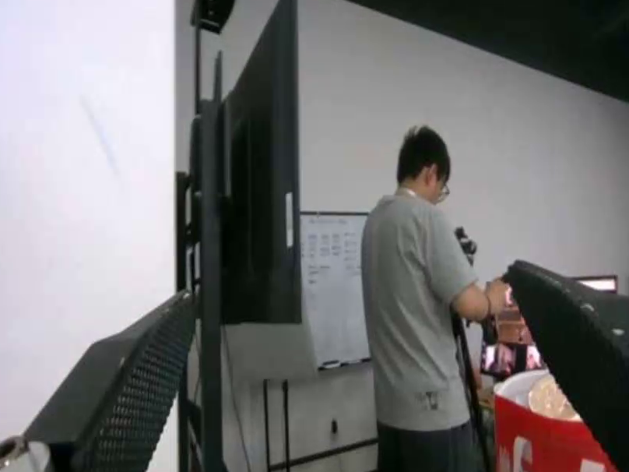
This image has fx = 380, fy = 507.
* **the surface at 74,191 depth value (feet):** 2
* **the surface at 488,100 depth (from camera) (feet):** 13
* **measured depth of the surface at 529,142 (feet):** 14
